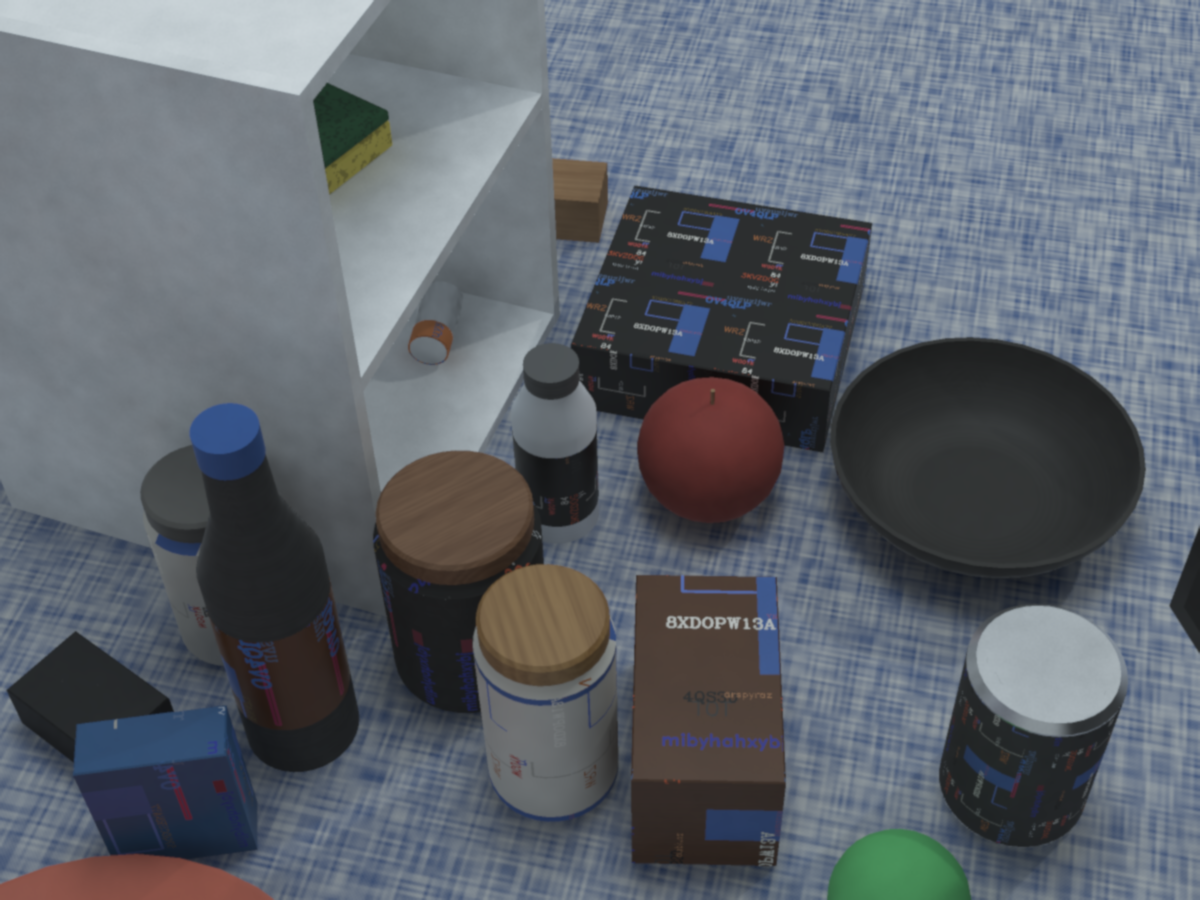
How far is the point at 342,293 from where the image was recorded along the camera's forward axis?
78.3 centimetres

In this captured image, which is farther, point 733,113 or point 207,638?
point 733,113

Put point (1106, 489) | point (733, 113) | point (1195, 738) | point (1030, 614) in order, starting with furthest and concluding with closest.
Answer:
point (733, 113) > point (1106, 489) > point (1195, 738) > point (1030, 614)

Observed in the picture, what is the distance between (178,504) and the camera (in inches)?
33.74

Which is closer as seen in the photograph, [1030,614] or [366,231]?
[1030,614]

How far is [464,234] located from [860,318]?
26.1 cm

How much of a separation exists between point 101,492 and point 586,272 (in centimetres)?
35.5

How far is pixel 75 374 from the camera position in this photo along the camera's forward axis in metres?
0.895

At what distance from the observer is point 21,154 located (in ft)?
2.566

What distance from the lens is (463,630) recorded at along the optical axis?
0.854 m

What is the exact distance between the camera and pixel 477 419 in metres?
1.046

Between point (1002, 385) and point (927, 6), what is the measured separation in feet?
1.432

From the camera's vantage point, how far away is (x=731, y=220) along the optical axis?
1096 millimetres

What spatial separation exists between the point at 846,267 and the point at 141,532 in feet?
1.485

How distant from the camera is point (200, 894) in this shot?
827mm

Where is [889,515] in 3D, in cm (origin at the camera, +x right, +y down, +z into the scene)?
(16.7, 3.8, 98.9)

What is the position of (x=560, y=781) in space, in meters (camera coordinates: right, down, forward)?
(-0.019, 0.161, 0.836)
